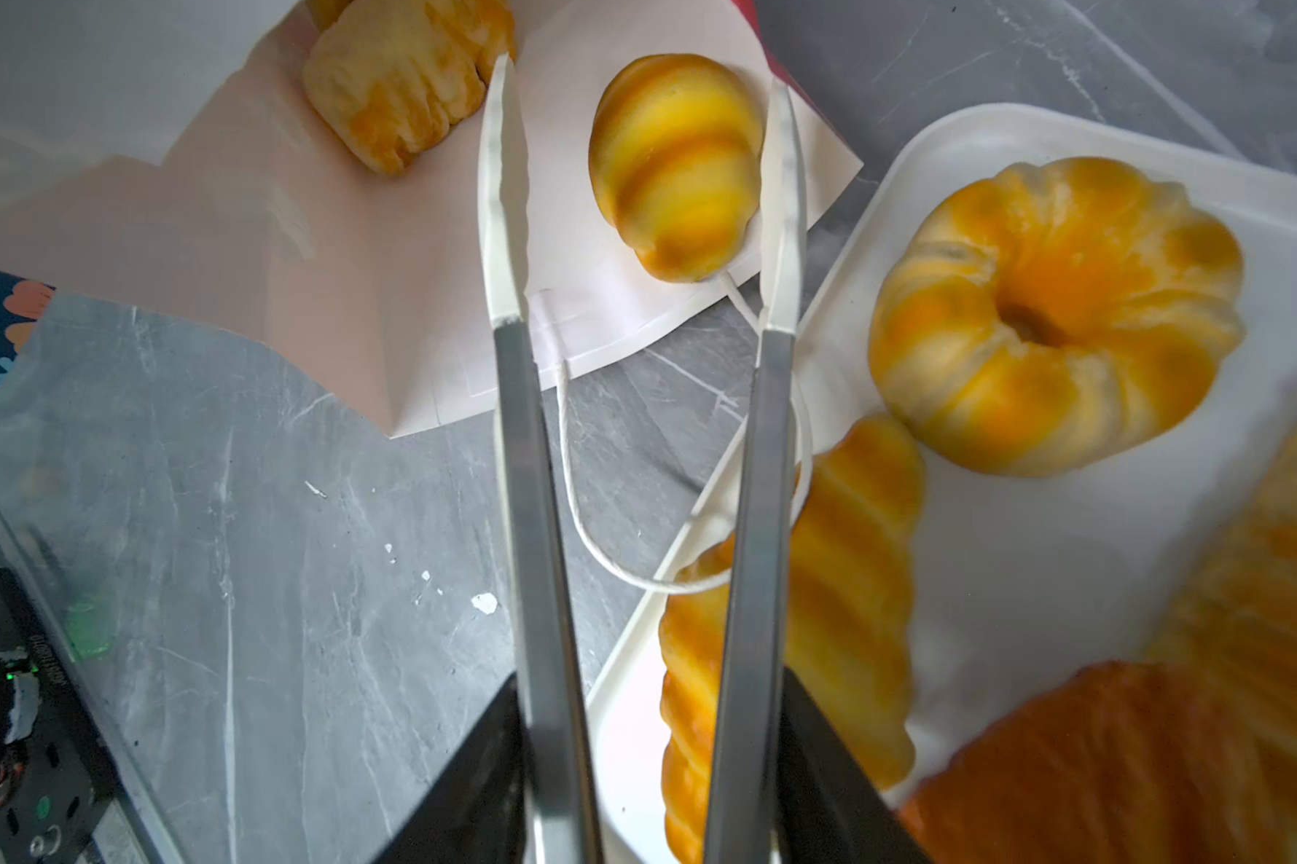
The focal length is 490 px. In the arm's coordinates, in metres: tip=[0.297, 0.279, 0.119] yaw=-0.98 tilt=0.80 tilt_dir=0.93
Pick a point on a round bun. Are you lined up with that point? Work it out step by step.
Round bun: pixel (1059, 325)
Going straight down, the gripper lands at: (642, 692)
Offset right in the picture ≈ 0.108 m
Offset up in the picture ≈ 0.086 m
Picture right, in the arm's axes = (cos(yaw), sin(yaw)) = (cos(-0.98), sin(-0.98)) = (0.557, -0.830)
Picture up, in the arm's axes = (-sin(yaw), cos(yaw)) = (0.830, 0.557)
Move = offset right × picture right + offset up × picture up = 0.108 × (0.557, -0.830) + 0.086 × (0.830, 0.557) = (0.132, -0.042) m
Target = tip + move = (0.297, 0.279) + (0.132, -0.042) = (0.429, 0.237) m
Length of the move = √(0.132² + (-0.042)²) = 0.139 m
Lined up (within 0.02 m)? 0.139 ≥ 0.02, so no
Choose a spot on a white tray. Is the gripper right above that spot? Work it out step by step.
White tray: pixel (1054, 564)
Going straight down, the gripper lands at: (642, 692)
Offset right in the picture ≈ 0.108 m
Offset up in the picture ≈ 0.021 m
Picture right, in the arm's axes = (cos(yaw), sin(yaw)) = (cos(-0.98), sin(-0.98)) = (0.557, -0.830)
Picture up, in the arm's axes = (-sin(yaw), cos(yaw)) = (0.830, 0.557)
Move = offset right × picture right + offset up × picture up = 0.108 × (0.557, -0.830) + 0.021 × (0.830, 0.557) = (0.078, -0.078) m
Target = tip + move = (0.297, 0.279) + (0.078, -0.078) = (0.375, 0.201) m
Length of the move = √(0.078² + (-0.078)²) = 0.110 m
Lined up (within 0.02 m)? 0.110 ≥ 0.02, so no
